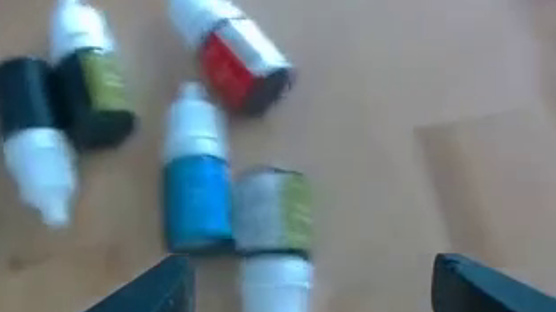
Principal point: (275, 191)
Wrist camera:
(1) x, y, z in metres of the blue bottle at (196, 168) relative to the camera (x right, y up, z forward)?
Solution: [-0.020, 0.005, 0.152]
